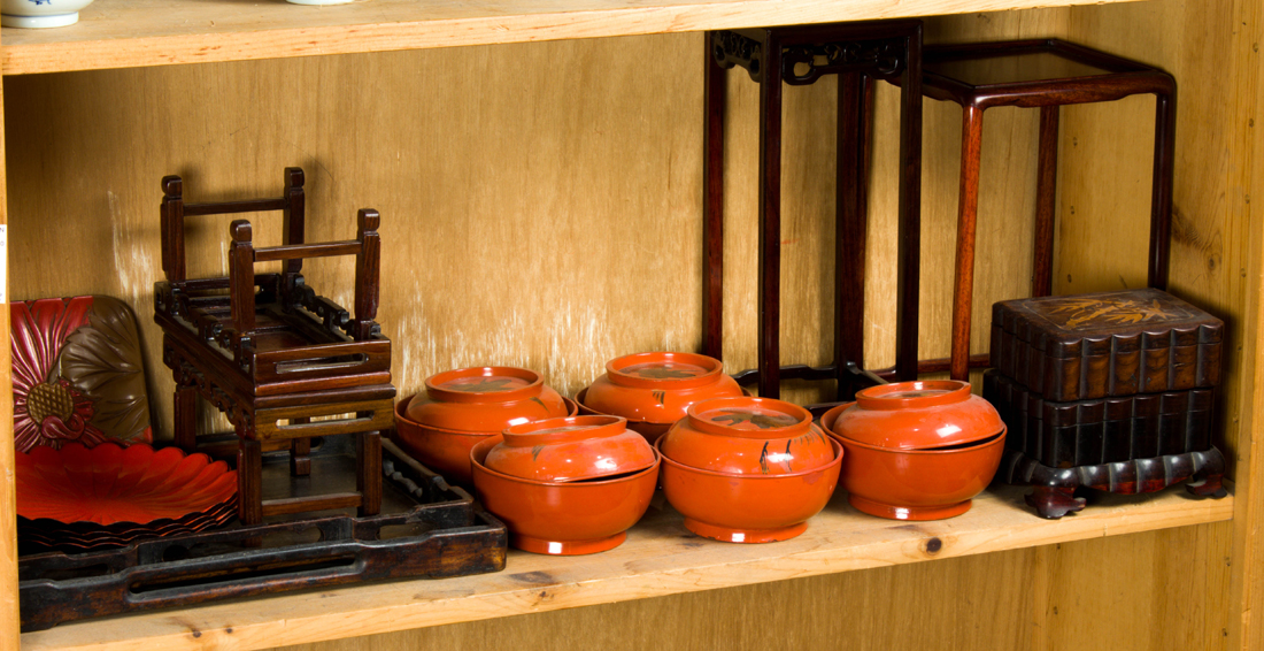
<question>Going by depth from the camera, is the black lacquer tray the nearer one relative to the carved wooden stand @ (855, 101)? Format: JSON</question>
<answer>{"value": true}</answer>
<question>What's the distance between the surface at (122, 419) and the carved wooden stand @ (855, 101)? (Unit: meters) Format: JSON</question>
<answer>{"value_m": 0.58}</answer>
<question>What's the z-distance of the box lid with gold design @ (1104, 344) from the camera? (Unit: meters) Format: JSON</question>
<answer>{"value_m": 1.33}</answer>
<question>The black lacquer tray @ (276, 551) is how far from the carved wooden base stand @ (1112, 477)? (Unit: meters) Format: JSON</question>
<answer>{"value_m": 0.55}</answer>
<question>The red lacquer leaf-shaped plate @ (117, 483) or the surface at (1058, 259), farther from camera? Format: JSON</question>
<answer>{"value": "surface at (1058, 259)"}</answer>
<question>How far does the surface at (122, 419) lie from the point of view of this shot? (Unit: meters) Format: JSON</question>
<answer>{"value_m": 1.37}</answer>
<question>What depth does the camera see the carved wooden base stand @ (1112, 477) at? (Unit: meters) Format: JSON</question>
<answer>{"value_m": 1.35}</answer>
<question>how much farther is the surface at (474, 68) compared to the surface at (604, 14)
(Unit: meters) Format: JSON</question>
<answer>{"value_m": 0.28}</answer>
